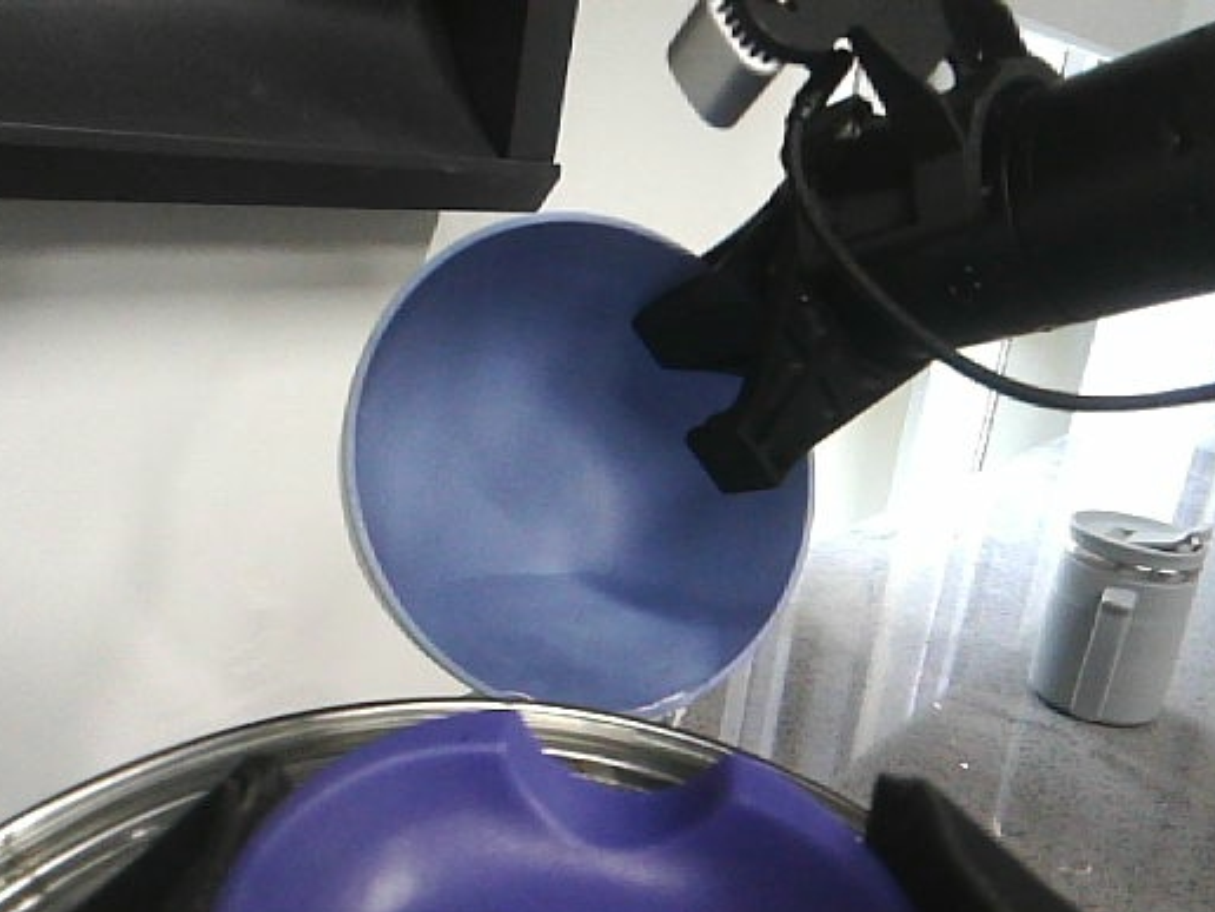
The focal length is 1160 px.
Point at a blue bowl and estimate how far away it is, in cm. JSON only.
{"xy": [542, 529], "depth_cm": 37.6}
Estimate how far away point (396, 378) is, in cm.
34.1
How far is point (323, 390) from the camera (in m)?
0.544
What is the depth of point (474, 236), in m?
0.331
